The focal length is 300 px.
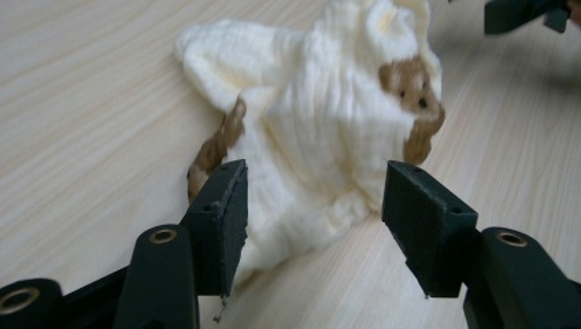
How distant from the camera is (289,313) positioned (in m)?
0.140

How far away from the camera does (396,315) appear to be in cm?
14.7

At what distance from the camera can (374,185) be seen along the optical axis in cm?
13.7

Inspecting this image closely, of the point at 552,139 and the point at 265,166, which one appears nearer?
the point at 265,166

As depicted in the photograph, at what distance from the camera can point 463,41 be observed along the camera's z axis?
10.94 inches

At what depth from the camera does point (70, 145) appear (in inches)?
6.33

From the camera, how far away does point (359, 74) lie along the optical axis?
0.443 feet

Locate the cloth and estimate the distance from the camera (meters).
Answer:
[329,117], 0.134 meters

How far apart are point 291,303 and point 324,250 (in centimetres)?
3.2

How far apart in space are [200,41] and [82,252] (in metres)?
0.132

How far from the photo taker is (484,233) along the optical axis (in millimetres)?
67

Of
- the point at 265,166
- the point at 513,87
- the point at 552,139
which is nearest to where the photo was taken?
the point at 265,166

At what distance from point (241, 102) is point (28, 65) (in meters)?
0.143

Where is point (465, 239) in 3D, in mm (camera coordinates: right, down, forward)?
(41, 18, 70)

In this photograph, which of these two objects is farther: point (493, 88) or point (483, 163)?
point (493, 88)

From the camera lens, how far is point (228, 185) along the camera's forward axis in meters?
0.083

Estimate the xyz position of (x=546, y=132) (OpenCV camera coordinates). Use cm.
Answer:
(20.3, -2.6, 23.5)

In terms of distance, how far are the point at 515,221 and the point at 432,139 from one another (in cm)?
7.3
